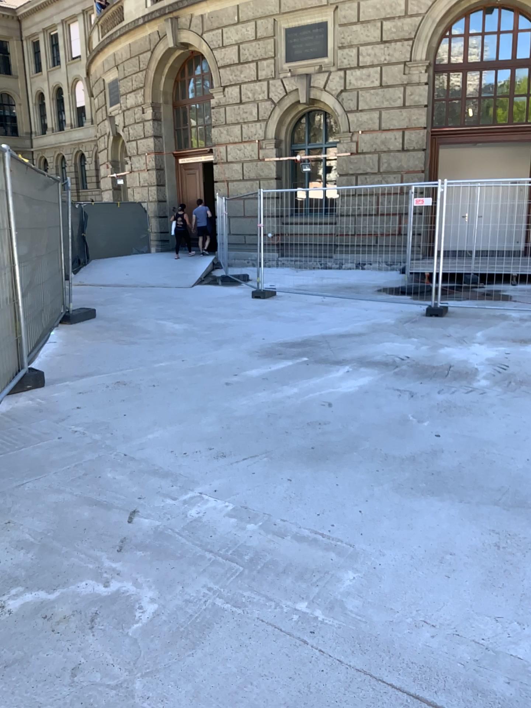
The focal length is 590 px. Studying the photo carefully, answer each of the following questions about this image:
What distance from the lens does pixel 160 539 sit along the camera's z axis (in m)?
2.62

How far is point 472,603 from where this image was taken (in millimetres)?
2188

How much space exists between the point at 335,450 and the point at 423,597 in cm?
150

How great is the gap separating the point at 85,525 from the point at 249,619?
1.02 m

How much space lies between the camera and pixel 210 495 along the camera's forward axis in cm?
307

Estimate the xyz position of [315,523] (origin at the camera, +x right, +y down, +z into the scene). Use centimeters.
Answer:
(23, 80, 277)

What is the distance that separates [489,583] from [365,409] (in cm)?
222

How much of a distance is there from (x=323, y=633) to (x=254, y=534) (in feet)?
2.34

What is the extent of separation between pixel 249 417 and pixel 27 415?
64.4 inches

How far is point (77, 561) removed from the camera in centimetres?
246

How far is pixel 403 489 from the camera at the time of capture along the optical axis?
10.2 feet

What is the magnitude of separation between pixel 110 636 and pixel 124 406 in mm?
2644

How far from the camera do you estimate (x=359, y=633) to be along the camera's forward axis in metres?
2.02

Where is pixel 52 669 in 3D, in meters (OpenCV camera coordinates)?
(-0.68, 1.01, 1.88)

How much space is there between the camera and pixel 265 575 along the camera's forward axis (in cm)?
235

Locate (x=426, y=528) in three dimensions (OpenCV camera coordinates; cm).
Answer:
(73, 81, 271)

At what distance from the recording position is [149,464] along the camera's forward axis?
136 inches

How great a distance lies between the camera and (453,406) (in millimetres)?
4469
